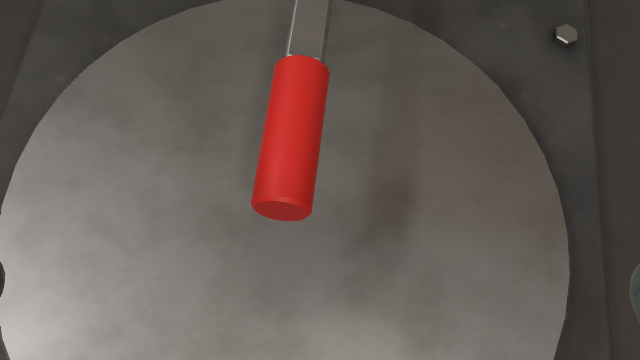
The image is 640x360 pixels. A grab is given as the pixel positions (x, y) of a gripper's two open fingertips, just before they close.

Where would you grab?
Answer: [[537, 23], [589, 53]]

